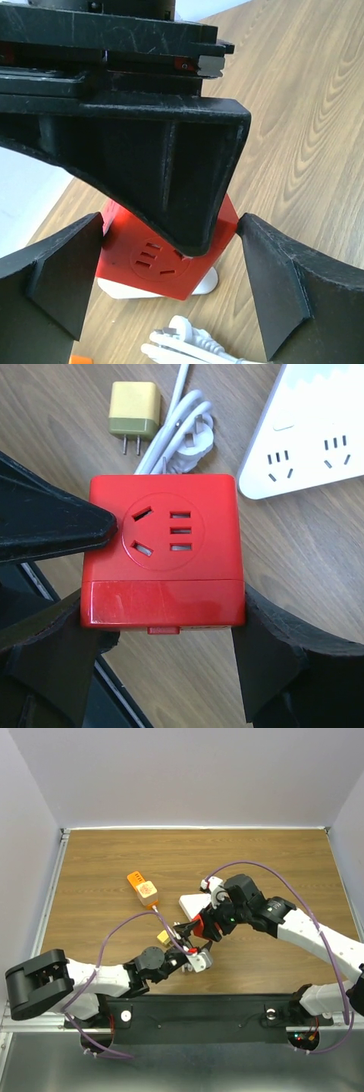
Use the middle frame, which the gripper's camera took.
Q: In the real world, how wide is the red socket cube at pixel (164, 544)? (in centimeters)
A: 5.8 cm.
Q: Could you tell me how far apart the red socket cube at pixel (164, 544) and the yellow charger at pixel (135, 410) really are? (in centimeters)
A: 20.2 cm.
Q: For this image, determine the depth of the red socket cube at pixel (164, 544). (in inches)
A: 4.4 in.
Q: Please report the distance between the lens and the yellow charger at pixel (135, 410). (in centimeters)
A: 27.1 cm.
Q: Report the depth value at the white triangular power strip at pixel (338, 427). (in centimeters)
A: 21.8 cm.
